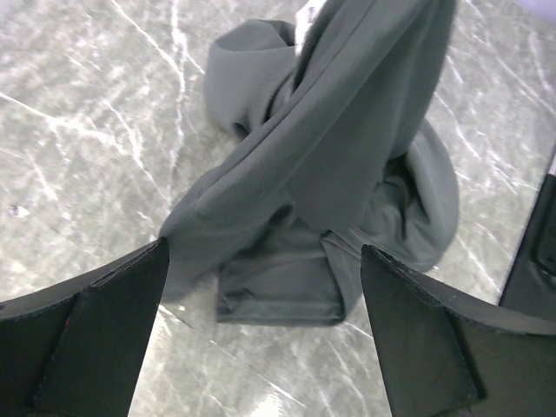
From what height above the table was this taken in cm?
30.7 centimetres.
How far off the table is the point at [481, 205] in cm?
0.0 centimetres.
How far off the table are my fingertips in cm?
16.0 centimetres.
